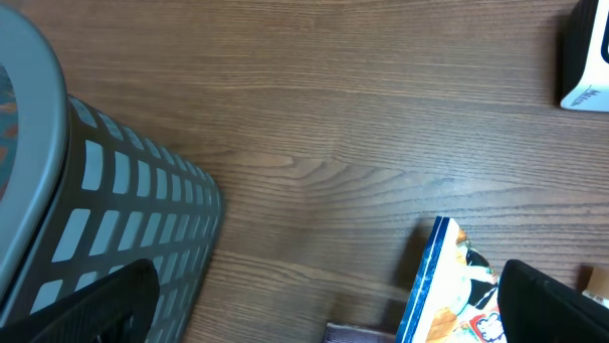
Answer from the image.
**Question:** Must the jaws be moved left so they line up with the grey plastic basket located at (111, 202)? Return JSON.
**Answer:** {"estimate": true}

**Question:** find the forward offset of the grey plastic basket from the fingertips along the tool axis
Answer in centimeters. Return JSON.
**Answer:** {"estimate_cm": 8.5}

